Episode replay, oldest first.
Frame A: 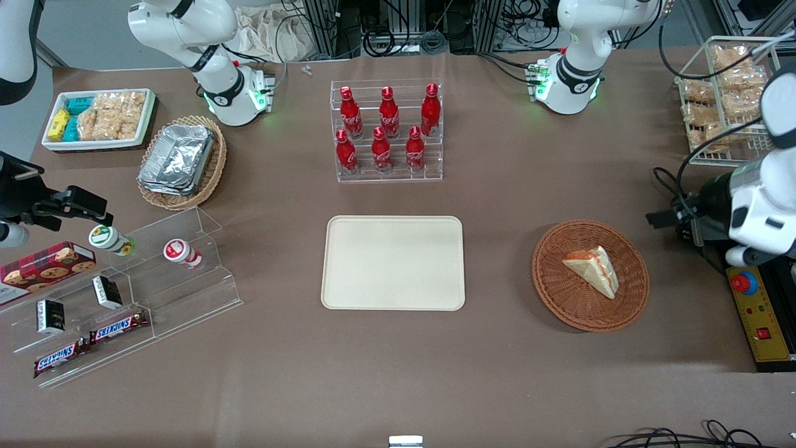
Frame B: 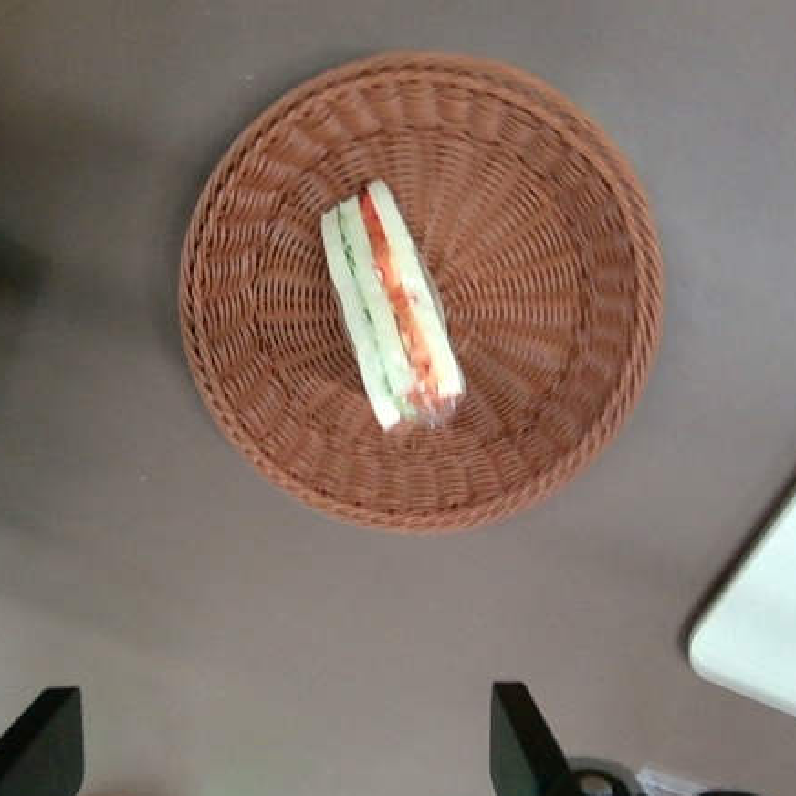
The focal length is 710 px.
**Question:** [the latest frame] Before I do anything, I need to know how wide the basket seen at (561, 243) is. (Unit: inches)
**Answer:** 11.5

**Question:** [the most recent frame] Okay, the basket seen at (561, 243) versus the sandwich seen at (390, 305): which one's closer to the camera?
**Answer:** sandwich

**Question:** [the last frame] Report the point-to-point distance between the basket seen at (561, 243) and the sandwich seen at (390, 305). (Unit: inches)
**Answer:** 5.5

